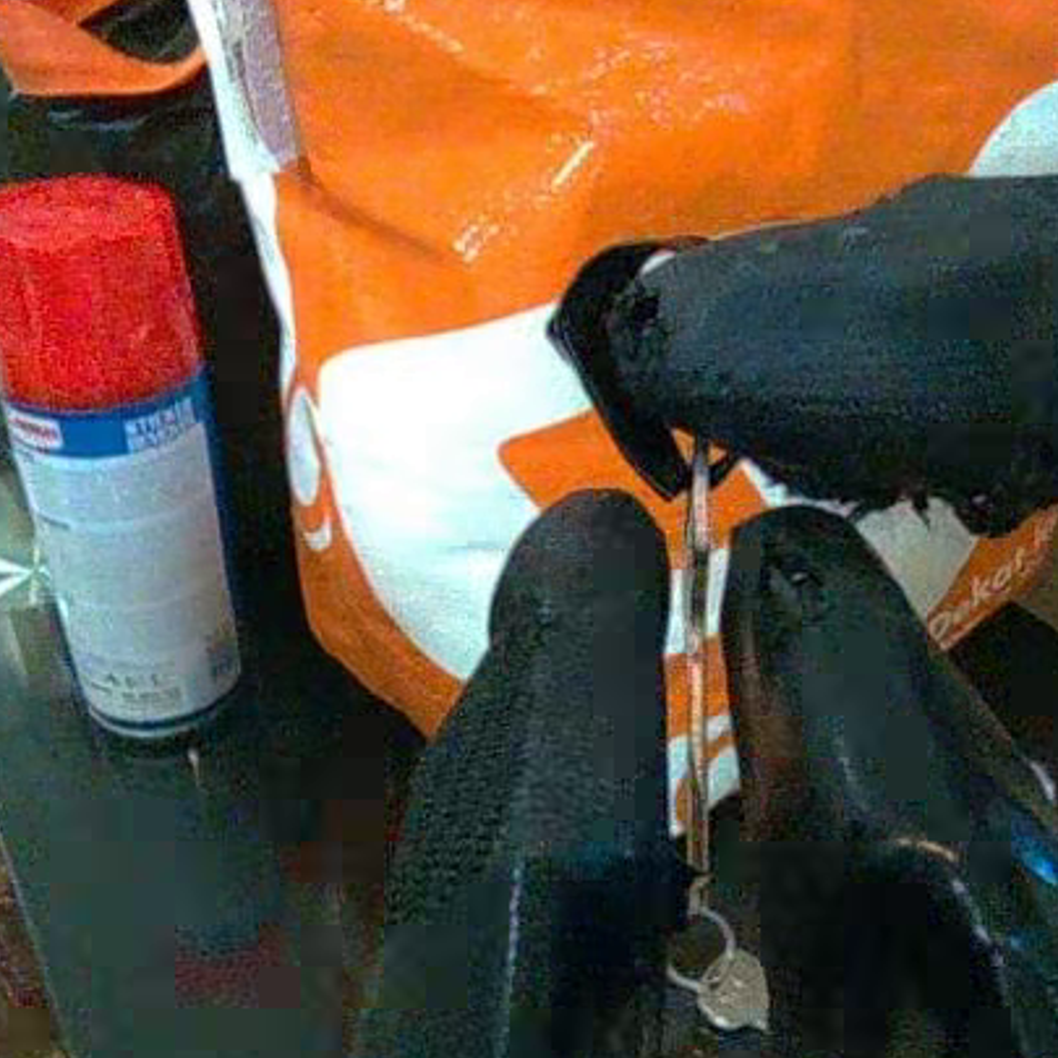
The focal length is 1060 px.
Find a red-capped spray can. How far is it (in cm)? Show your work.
Location: (84, 293)
Edges: (22, 475), (213, 434)
Size in pixels = sqrt((213 - 22)^2 + (475 - 434)^2) = 195 px
Physical size: about 5.7 cm
Depth = focal length * physical size / size in pixels = 1060 * 5.7 / 195 = 31.0 cm
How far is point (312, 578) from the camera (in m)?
0.355
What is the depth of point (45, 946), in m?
0.342
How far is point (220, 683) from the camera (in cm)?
38.9
